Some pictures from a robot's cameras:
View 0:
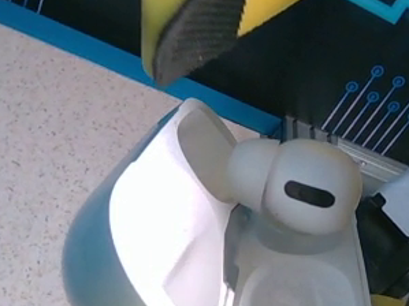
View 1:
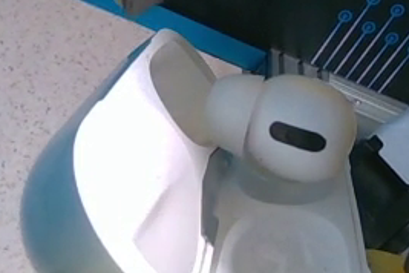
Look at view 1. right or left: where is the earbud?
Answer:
right
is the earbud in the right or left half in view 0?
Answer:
right
